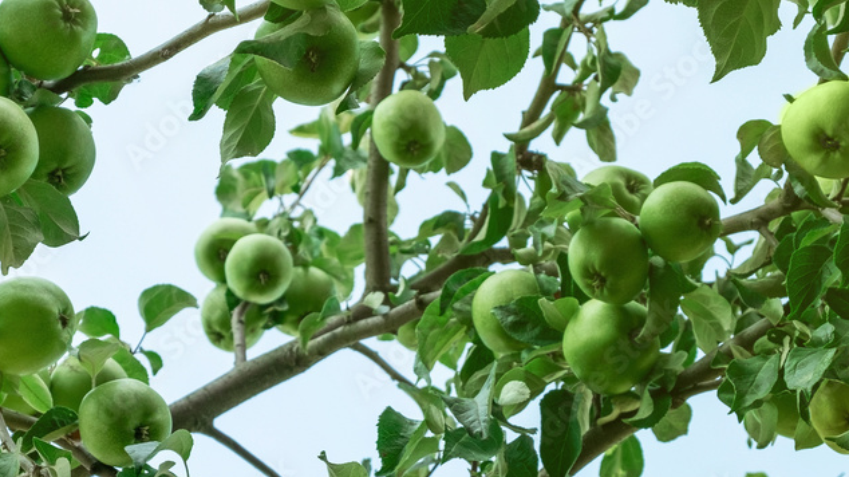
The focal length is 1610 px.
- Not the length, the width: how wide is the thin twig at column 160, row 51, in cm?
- about 1.0 cm
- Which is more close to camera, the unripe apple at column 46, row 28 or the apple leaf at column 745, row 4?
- the apple leaf
